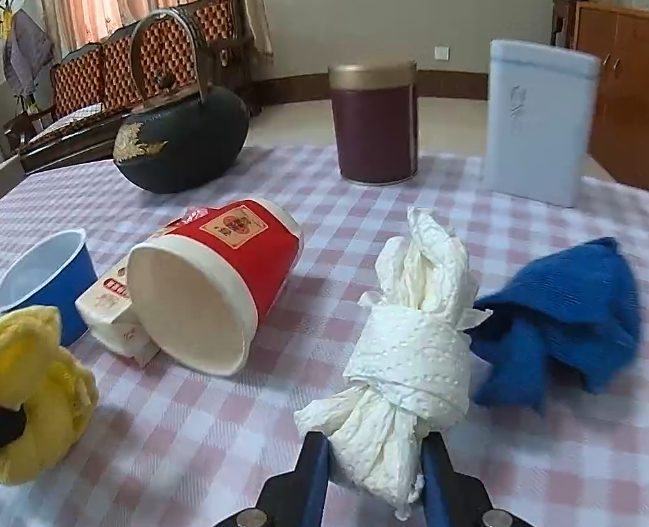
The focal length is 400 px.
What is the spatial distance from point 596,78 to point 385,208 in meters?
0.187

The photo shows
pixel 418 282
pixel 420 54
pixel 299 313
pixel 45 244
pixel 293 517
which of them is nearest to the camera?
pixel 293 517

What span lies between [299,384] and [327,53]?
247.6cm

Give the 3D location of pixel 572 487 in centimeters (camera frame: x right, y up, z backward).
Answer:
(9.3, -8.1, -10.9)

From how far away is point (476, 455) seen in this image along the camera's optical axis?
13.0cm

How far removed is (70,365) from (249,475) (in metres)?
0.094

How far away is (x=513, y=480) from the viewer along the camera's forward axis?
118 millimetres

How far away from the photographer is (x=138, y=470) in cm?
14.5

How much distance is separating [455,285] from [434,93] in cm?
249.3

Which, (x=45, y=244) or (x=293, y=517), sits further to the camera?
(x=45, y=244)

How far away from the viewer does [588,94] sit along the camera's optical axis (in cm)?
21.3

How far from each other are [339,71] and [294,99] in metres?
2.369

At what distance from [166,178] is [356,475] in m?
0.333

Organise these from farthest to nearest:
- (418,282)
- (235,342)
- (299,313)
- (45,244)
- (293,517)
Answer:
(45,244), (299,313), (235,342), (418,282), (293,517)

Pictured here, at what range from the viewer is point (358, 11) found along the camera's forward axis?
2.026 meters

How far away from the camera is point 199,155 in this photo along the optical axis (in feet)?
1.142

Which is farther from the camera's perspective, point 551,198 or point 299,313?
point 551,198

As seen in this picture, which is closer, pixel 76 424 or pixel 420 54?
pixel 76 424

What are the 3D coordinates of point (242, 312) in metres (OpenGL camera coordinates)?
(-0.034, -0.019, -0.161)

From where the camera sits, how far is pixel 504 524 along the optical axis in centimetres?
6.0

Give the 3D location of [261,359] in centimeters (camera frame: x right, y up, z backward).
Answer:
(-3.1, -4.6, -18.8)

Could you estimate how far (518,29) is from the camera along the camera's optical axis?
1.872m

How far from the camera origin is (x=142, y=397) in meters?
0.179
